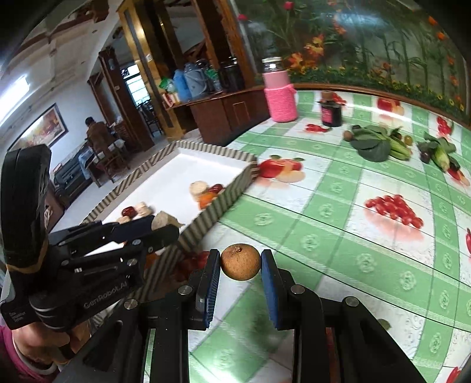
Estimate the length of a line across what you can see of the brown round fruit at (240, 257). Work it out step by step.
Actual span ≈ 2.4 cm
Edges: (240, 243), (240, 280)
Span in the image = 280 - 243 = 37 px
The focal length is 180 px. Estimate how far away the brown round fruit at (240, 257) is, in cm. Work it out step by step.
Depth = focal length * actual span / span in the image = 180 * 2.4 / 37 = 11.7 cm
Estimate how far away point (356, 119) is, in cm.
38.6
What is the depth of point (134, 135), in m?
3.019
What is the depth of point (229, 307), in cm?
16.0
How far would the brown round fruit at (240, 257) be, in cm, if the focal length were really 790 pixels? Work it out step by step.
Depth = focal length * actual span / span in the image = 790 * 2.4 / 37 = 51.2 cm
